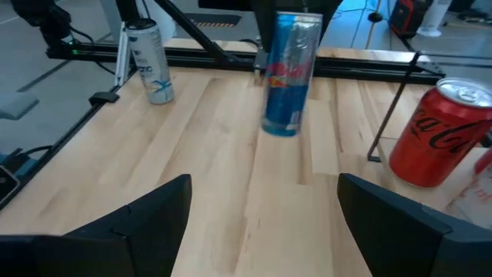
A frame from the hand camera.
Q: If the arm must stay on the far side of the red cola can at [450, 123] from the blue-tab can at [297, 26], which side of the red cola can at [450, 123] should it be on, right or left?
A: right
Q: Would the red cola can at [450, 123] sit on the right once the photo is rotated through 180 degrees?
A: no
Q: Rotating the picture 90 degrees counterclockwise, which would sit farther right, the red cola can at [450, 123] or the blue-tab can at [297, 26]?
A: the red cola can
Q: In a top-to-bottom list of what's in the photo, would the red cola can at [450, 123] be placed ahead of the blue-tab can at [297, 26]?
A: no
